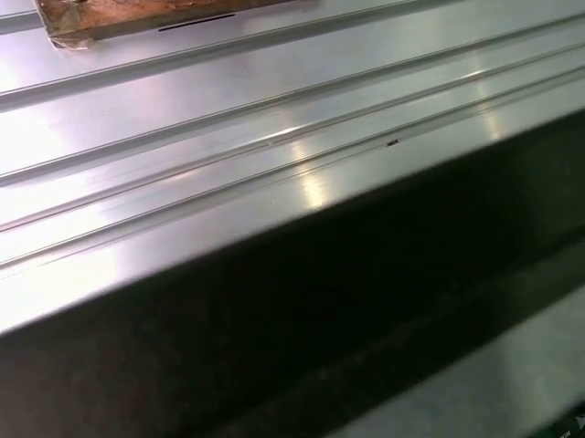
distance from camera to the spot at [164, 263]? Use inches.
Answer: 7.1
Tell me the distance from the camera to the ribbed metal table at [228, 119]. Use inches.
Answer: 7.9
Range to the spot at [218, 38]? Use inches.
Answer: 8.1
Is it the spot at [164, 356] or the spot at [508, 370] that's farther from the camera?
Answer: spot at [508, 370]
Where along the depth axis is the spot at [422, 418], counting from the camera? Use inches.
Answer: 7.0
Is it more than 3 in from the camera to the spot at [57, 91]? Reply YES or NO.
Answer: YES
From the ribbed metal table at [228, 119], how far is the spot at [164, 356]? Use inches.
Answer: 4.9
